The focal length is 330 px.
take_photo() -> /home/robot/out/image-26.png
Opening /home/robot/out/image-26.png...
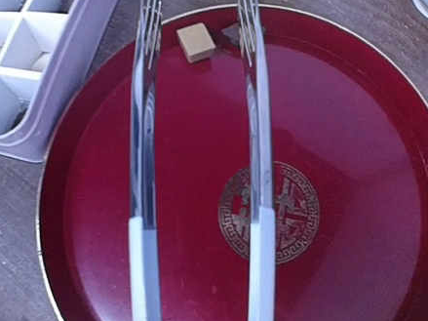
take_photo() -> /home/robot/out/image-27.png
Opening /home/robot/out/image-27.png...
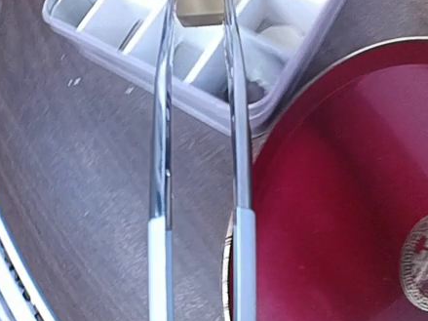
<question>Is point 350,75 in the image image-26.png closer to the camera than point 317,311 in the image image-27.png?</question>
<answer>no</answer>
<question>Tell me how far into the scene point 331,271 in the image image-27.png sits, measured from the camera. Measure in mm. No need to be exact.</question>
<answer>roughly 193 millimeters</answer>
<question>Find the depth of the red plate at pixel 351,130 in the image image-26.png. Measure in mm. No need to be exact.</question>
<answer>roughly 236 millimeters</answer>
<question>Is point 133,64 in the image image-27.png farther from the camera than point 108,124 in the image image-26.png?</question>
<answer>no</answer>
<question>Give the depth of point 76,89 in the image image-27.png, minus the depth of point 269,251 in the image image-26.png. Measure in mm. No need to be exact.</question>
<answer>172 millimeters</answer>
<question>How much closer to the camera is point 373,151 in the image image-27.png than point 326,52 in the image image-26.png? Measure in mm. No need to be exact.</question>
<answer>48 millimeters</answer>
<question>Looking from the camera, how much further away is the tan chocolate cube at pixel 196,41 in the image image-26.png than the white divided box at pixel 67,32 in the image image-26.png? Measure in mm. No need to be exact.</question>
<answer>roughly 38 millimeters</answer>
